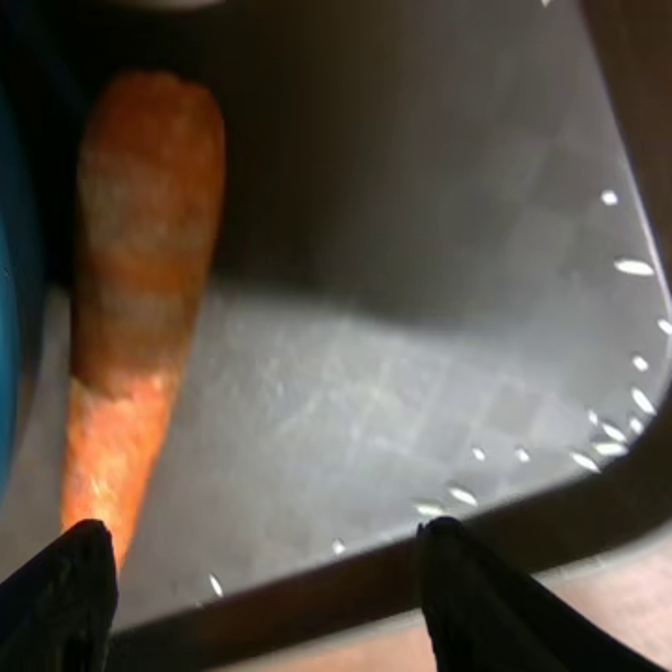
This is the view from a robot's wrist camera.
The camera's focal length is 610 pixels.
Give your best guess for how wide the orange carrot is. -> 24mm
What depth would a depth sensor at the camera report for the orange carrot? -> 115mm
